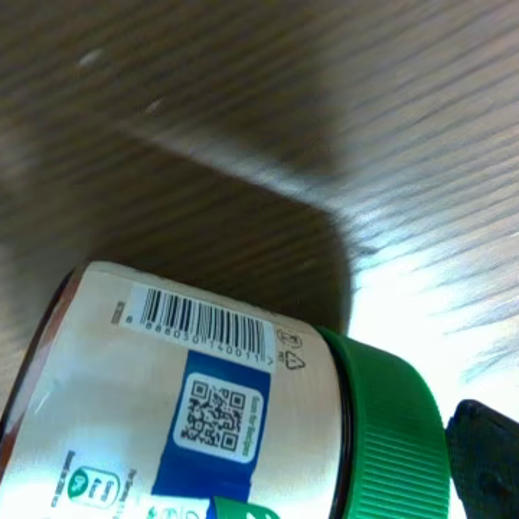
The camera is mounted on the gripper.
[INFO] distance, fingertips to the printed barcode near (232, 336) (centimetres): 2
